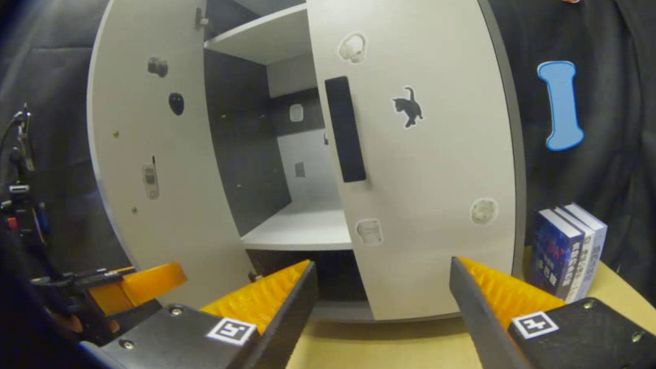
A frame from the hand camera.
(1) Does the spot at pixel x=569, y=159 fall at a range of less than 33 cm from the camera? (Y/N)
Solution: N.
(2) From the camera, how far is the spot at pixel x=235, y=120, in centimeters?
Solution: 54.2 cm.
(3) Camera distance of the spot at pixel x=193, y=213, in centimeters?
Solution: 39.8 cm.
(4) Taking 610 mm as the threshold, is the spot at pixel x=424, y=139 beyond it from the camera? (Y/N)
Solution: N.
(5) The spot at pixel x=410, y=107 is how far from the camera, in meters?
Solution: 0.331 m.
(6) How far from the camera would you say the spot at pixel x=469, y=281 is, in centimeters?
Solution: 11.2 cm.
